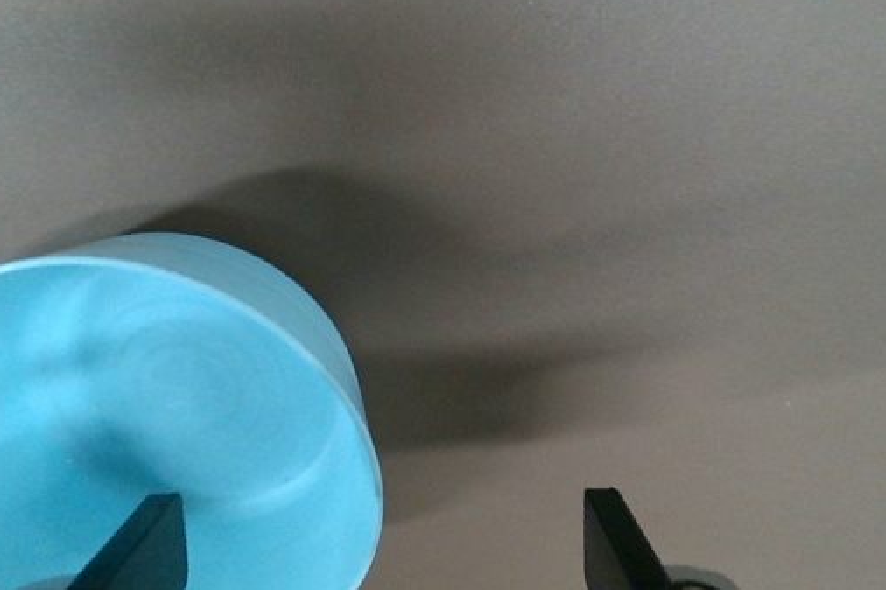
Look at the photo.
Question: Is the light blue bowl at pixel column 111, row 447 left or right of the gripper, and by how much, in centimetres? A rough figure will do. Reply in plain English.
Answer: The arm's lateral step to align the jaws with the light blue bowl at pixel column 111, row 447 is 9 cm to the left.

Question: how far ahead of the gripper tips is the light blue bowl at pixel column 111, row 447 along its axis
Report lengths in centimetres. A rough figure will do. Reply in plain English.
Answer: The along-axis distance from the fingertips to the light blue bowl at pixel column 111, row 447 works out to 4 cm.

